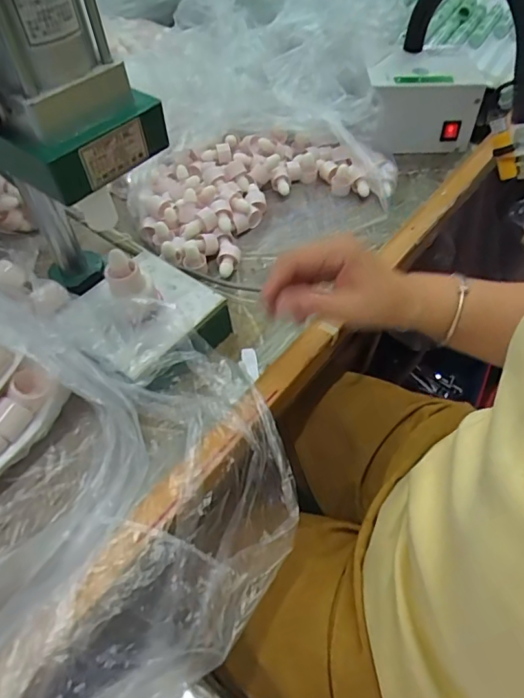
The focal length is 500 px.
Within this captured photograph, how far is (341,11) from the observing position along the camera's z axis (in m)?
0.678

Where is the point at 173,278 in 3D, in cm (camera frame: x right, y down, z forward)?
(-9.1, -7.3, 51.4)

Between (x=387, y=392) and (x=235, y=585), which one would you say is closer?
(x=235, y=585)

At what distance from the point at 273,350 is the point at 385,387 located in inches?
5.92

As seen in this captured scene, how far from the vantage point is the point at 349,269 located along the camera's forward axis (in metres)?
0.365

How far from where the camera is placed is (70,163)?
305mm

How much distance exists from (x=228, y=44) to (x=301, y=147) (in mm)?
168

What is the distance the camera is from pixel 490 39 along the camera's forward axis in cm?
88.9

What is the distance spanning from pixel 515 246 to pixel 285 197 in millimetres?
588

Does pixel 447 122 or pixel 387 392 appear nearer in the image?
pixel 387 392

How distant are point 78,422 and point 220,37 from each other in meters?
0.556

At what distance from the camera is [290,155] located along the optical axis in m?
0.692

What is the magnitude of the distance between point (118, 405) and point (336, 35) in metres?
0.598

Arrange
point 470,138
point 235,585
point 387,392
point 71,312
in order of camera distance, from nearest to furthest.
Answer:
point 235,585
point 71,312
point 387,392
point 470,138

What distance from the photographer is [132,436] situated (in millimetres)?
434

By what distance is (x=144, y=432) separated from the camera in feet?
1.489

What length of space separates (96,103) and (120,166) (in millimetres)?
40

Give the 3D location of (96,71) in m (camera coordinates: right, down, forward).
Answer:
(-0.101, -0.169, 0.300)

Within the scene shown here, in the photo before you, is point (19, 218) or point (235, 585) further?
point (19, 218)

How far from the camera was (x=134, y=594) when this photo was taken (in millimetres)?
360

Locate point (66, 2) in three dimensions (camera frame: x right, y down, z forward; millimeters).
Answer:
(-107, -191, 270)

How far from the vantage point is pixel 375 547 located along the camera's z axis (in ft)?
1.406

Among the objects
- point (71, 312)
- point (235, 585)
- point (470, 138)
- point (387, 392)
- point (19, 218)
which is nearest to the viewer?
point (235, 585)
